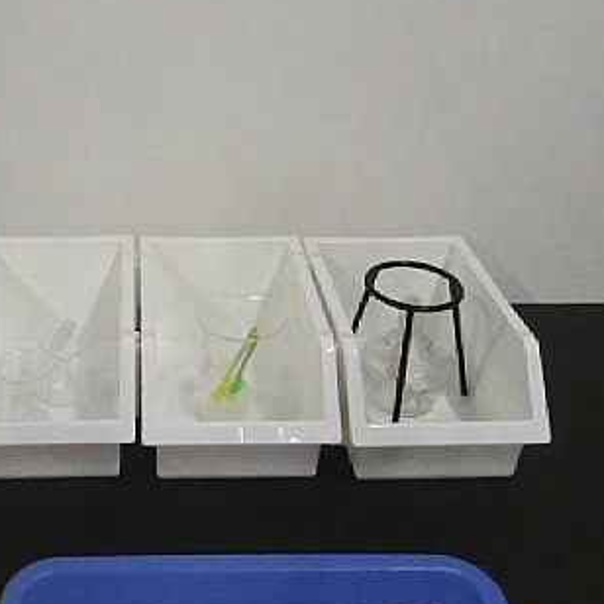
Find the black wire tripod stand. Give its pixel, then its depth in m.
(371, 295), 0.927 m
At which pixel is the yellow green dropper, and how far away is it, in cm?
(232, 385), 85.8 cm
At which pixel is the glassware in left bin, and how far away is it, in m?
(42, 383), 0.854 m
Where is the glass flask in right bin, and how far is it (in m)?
(430, 395), 0.866 m
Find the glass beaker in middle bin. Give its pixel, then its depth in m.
(234, 342), 0.940 m
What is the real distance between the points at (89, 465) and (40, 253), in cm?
23.1
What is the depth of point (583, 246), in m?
1.016
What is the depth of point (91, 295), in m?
0.940
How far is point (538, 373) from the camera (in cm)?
76.0
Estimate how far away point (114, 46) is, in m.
0.910
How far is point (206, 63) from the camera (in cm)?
92.0
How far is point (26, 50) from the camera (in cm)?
90.9
